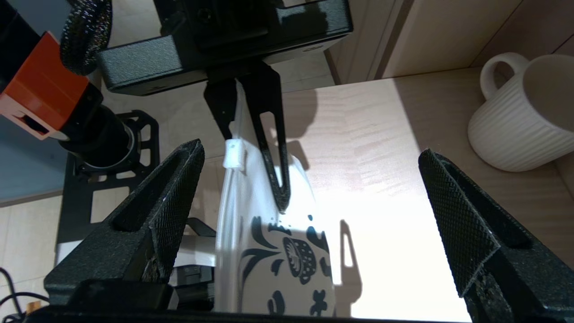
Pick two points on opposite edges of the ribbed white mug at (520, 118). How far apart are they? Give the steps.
Actual span ≈ 12.6 cm
Edges: (520, 54), (520, 171)
Span in the image = 171 - 54 = 117 px
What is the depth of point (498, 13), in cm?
32.0
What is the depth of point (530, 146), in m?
0.287
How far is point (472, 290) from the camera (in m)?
0.082
